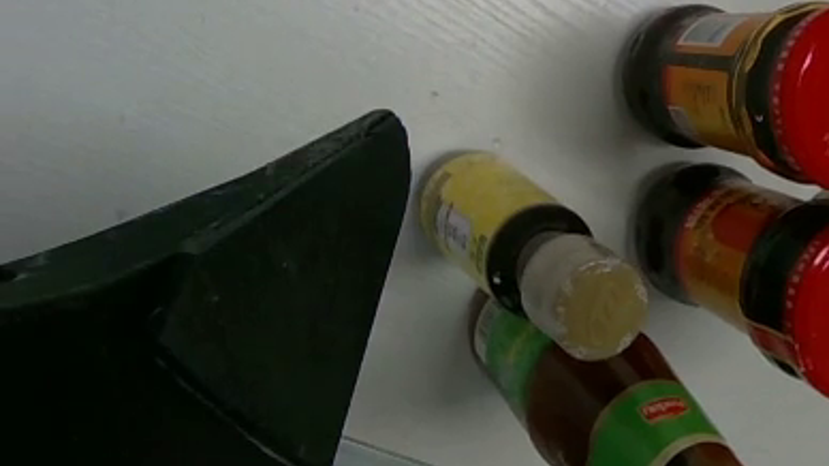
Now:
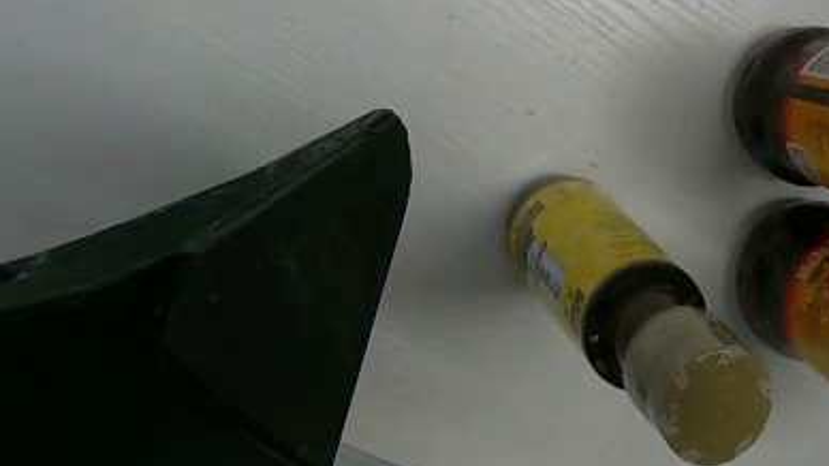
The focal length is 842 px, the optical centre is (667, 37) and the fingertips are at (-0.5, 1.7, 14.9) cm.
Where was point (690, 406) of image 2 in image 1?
[575, 309]
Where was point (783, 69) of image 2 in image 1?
[662, 42]
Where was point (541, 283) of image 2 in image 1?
[450, 239]
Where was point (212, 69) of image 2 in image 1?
[130, 66]
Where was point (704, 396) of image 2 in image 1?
[587, 300]
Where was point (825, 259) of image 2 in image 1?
[709, 208]
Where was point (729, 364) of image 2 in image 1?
[608, 272]
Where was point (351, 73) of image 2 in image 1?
[263, 65]
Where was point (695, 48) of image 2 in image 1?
[585, 29]
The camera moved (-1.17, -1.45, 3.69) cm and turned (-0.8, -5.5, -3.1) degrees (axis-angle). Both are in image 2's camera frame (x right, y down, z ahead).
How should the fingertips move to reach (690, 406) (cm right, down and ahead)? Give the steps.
In image 1: (575, 309)
Lens distortion: small
With the camera's turn undone = (575, 309) rotated by (0.8, 5.5, 3.1) degrees = (642, 291)
Parallax in y = 291 - 406 = -115 px
Pixels from centre = 291 - 37 = 254 px
Depth = (focal length * move down - pixels from centre * move ahead) / parallax = (842 * (-1.45) - 254 * 3.69) / (-115) = (-1220.9 - 937.26) / (-115) = -2158.16 / (-115) = 18.8 cm
Right of the camera = (x - centre x) * depth / focal length = (690 - 667) * 18.8 / 842 = 0.5 cm
Down from the camera = (y - centre y) * depth / focal length = (406 - 37) * 18.8 / 842 = 8.2 cm
Offset = (right, down, depth) - fingertips = (0.5, 8.2, 18.8) - (-0.5, 1.7, 14.9) = (1.0, 6.5, 3.9) cm
Between the fingers? no
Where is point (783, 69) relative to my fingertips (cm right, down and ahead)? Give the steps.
In image 1: (662, 42)
Lens distortion: small
With the camera's turn undone = (662, 42) rotated by (0.8, 5.5, 3.1) degrees = (743, 32)
Parallax in x = 743 - 783 = -40 px
Pixels from centre = 743 - 667 = 76 px
Depth = (focal length * move right - pixels from centre * move ahead) / parallax = (842 * (-1.17) - 76 * 3.69) / (-40) = (-985.14 - 280.44) / (-40) = -1265.58 / (-40) = 31.6 cm
Right of the camera = (x - centre x) * depth / focal length = (783 - 667) * 31.6 / 842 = 4.4 cm
Down from the camera = (y - centre y) * depth / focal length = (69 - 37) * 31.6 / 842 = 1.2 cm
Offset = (right, down, depth) - fingertips = (4.4, 1.2, 31.6) - (-0.5, 1.7, 14.9) = (4.9, -0.5, 16.7) cm
Between the fingers? no
